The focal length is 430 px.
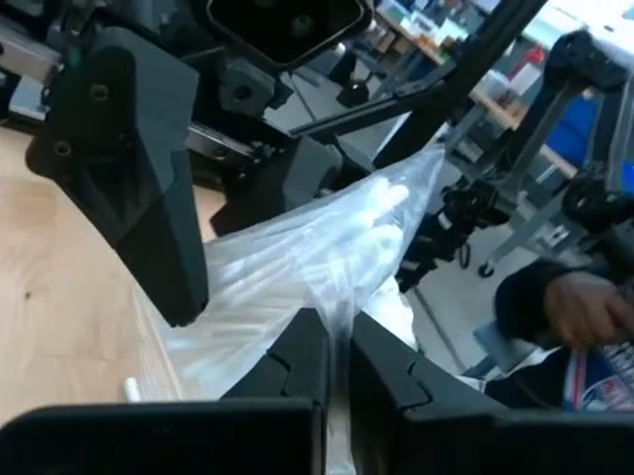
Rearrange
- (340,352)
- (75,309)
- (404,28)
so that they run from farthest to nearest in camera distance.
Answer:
(404,28)
(75,309)
(340,352)

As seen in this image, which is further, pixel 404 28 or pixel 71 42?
pixel 404 28

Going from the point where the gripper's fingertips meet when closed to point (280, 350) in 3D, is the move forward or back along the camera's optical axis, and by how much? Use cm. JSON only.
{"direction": "back", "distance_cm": 3.3}

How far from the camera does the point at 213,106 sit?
0.17m

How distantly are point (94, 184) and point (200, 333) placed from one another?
58 mm

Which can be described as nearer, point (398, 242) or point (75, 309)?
point (398, 242)

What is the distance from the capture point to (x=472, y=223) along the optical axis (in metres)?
0.77

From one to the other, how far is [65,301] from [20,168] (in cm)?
14.3

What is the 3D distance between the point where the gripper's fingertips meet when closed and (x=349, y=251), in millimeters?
17

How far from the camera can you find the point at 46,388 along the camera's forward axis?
9.61 inches

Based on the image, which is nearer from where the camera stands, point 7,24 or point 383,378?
point 383,378

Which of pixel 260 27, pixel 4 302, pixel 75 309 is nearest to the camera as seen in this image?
pixel 260 27

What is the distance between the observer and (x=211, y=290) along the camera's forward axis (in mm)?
116

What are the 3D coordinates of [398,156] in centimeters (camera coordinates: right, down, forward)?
(10.6, -10.7, 57.6)

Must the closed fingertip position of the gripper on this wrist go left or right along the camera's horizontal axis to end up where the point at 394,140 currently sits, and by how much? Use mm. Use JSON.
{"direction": "right", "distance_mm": 96}

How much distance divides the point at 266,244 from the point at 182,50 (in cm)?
8.1

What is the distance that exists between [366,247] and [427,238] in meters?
0.68

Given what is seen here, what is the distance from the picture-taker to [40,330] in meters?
0.27

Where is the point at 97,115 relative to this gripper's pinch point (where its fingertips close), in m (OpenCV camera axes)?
(-0.067, -0.056, 0.010)

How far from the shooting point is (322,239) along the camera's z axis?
113mm

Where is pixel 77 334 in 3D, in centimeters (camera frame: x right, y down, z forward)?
(-16.3, 6.6, 27.9)

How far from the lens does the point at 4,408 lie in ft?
0.73

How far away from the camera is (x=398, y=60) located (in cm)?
474.3

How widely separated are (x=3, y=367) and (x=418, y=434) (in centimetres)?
27.4

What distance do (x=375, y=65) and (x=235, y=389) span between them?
5220mm

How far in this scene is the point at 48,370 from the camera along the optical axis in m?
0.25

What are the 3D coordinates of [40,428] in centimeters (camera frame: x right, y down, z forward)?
(-2.3, 1.6, 3.4)
